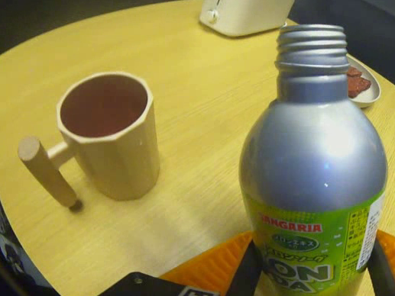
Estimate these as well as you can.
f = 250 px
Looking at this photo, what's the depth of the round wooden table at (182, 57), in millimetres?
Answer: Close to 458 mm.
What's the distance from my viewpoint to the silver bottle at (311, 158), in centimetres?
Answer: 7.3 cm.
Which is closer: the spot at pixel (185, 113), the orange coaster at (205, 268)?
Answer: That would be the orange coaster at (205, 268).
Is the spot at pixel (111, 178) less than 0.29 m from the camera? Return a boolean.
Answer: true
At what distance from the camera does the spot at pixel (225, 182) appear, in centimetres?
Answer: About 27.2 cm.
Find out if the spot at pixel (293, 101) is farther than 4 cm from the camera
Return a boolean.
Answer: true
